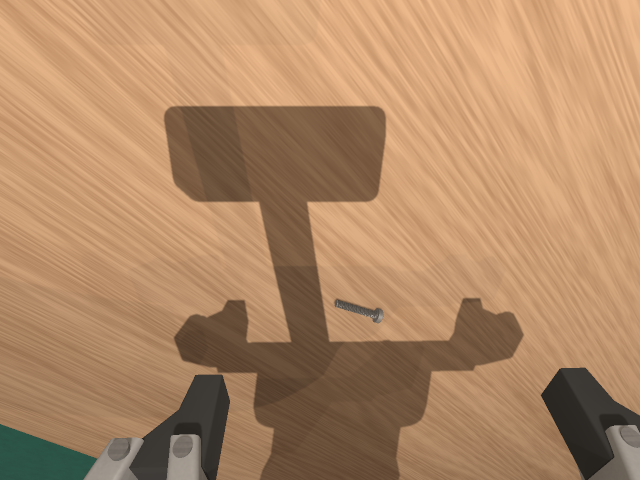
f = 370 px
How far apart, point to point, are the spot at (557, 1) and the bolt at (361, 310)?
About 0.144 m, straight-line.
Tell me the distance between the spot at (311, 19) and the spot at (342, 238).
approx 0.087 m
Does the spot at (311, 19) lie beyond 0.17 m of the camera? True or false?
False
